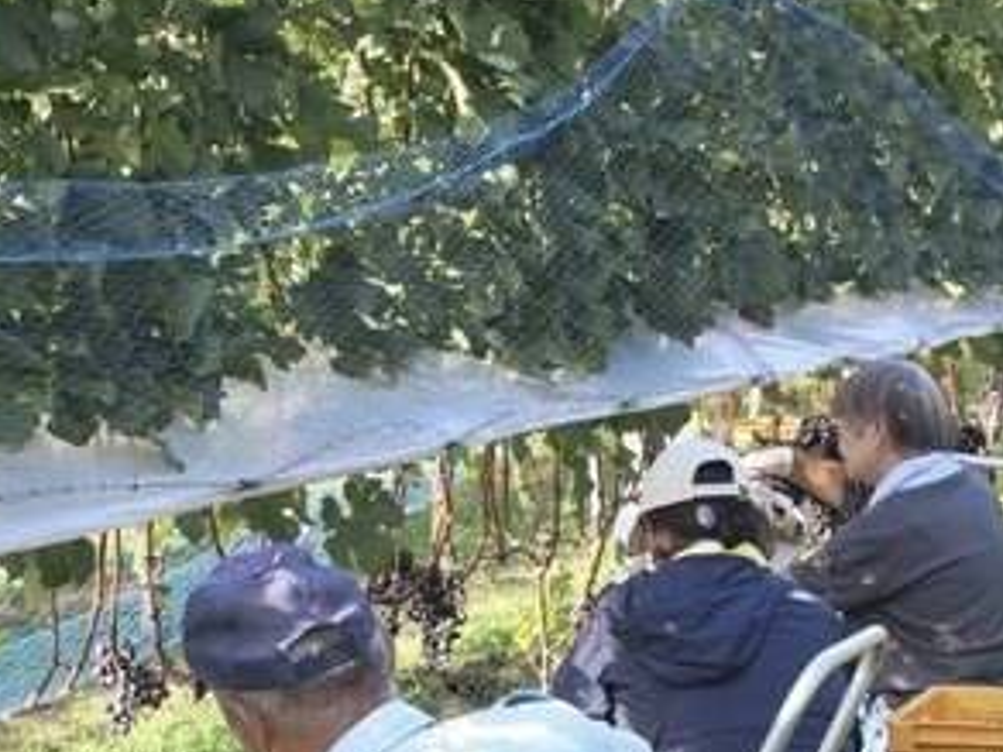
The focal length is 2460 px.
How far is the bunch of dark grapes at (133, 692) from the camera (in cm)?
629.1
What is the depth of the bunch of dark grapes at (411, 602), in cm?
647.3
